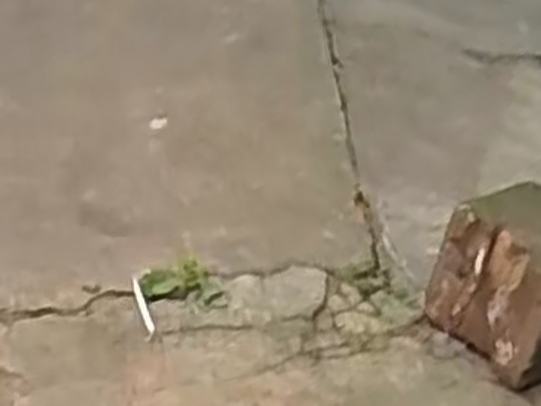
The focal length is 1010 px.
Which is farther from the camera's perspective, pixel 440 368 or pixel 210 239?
pixel 210 239

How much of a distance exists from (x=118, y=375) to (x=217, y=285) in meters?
0.24

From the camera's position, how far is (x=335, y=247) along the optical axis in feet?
5.42

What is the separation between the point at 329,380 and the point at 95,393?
31.7 centimetres

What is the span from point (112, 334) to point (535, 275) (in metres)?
0.57

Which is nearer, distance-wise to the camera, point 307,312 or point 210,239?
point 307,312

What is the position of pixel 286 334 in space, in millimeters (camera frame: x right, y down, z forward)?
(23, 186, 1432)

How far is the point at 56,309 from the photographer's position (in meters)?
1.44

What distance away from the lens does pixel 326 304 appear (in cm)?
149.9

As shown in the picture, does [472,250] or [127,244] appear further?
[127,244]

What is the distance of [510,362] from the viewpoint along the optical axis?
1.37m

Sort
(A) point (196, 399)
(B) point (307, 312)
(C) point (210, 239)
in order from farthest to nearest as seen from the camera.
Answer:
(C) point (210, 239) > (B) point (307, 312) > (A) point (196, 399)

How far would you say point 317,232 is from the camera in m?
1.66

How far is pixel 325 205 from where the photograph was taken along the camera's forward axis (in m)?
1.69

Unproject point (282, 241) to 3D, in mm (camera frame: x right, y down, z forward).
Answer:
(19, 61, 1621)

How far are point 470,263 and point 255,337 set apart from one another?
318 millimetres

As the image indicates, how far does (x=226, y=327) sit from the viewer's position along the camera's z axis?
4.694ft

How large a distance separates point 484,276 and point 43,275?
673mm

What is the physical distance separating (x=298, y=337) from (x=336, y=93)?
75.3cm

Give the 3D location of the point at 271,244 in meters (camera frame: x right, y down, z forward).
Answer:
(0.002, 0.066, 1.621)

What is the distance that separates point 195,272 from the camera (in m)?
1.50

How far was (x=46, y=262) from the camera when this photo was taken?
5.198 feet

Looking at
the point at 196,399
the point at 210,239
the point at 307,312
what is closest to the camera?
the point at 196,399
